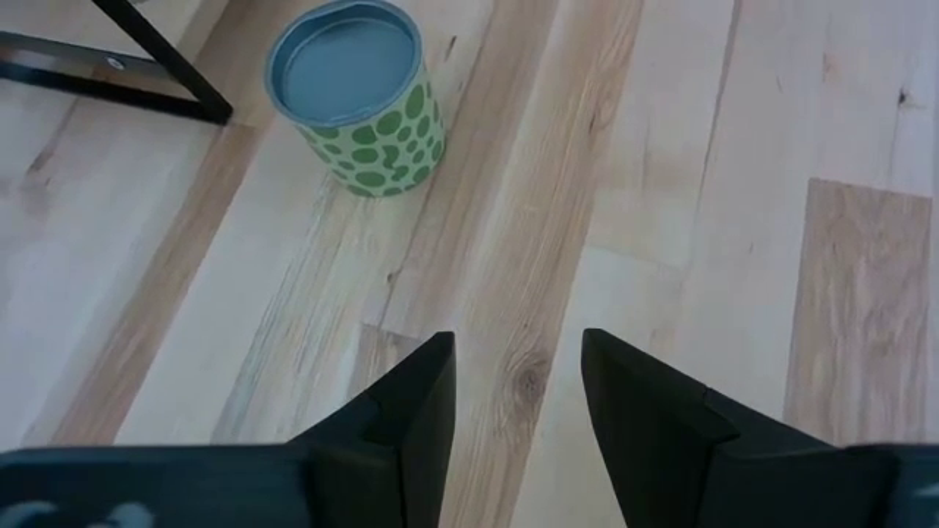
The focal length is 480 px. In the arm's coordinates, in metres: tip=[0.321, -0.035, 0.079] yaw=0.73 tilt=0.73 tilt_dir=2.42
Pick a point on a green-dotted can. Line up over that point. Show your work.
Green-dotted can: pixel (349, 90)
Where the gripper would land: (522, 397)
Offset right in the image ≈ -0.064 m
Offset up in the image ≈ 0.114 m
Image right, in the arm's axes = (cos(yaw), sin(yaw)) = (cos(0.73), sin(0.73)) = (0.745, 0.667)
Image up, in the arm's axes = (-sin(yaw), cos(yaw)) = (-0.667, 0.745)
Move = offset right × image right + offset up × image up = -0.064 × (0.745, 0.667) + 0.114 × (-0.667, 0.745) = (-0.124, 0.042) m
Target = tip + move = (0.321, -0.035) + (-0.124, 0.042) = (0.197, 0.007) m
Length of the move = √((-0.124)² + 0.042²) = 0.131 m
Lined up to begin with (within 0.02 m)? 0.131 ≥ 0.02, so no
